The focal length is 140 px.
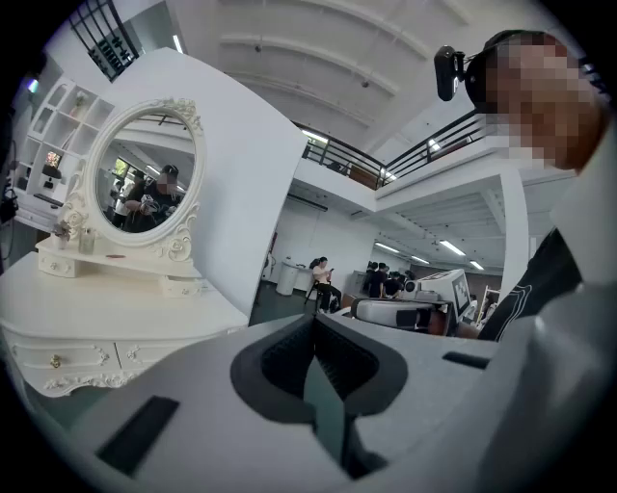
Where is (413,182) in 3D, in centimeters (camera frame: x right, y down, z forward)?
(172.9, -104.8, 204.0)

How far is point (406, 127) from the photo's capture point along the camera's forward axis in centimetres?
265.7

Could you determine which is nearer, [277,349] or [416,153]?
[277,349]

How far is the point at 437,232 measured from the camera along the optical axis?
3446 millimetres

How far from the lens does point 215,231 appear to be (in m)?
0.889

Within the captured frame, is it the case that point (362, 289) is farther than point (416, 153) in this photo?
Yes

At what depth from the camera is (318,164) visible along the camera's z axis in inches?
109.19

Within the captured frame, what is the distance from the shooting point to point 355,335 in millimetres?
72

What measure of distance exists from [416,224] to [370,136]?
2892 mm

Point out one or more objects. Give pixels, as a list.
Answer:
- table (116, 317)

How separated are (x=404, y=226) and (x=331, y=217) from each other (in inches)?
80.33

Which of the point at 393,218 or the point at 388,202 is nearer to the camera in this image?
the point at 388,202

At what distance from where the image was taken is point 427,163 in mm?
1985

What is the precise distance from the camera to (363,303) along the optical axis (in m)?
0.163

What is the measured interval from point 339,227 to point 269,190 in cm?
346.0

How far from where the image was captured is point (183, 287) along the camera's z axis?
18.83 inches

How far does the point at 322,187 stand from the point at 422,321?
2899 mm

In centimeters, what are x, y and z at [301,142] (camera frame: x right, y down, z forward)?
(-7.4, -84.1, 105.7)
